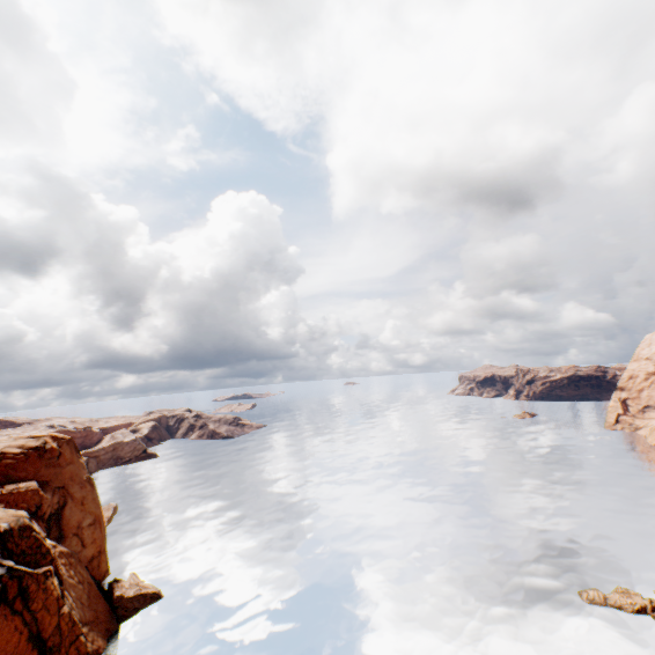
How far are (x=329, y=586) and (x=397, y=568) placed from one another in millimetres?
8816

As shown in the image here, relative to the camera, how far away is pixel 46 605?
28840mm

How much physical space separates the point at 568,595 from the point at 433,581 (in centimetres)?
1364

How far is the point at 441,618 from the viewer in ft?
123

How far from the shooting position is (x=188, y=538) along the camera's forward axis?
59.8 metres

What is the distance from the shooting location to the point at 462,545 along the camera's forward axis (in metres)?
50.7

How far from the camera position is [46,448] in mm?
47117

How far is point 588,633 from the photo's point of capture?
3396 centimetres

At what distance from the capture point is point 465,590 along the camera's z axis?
41283 millimetres

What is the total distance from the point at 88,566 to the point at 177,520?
21.6m

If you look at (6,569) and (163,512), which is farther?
(163,512)

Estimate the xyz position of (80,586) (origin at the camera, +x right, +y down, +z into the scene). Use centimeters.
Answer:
(-2553, 2681, 3913)

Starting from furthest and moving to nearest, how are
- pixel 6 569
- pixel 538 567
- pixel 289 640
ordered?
pixel 538 567 > pixel 289 640 > pixel 6 569

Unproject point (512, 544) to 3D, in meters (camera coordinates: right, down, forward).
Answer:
(24.58, 28.93, 49.94)

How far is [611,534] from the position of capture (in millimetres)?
50485

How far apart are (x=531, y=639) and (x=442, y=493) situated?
3627cm

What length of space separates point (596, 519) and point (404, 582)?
3267 centimetres

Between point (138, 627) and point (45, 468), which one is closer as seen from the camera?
point (138, 627)

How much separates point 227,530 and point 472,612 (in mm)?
39235

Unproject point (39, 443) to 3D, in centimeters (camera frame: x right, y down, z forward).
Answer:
(-3605, 1467, 4701)

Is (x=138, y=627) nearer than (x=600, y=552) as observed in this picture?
Yes

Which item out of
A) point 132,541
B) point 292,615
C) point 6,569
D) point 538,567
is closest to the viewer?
point 6,569

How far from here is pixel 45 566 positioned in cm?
3071
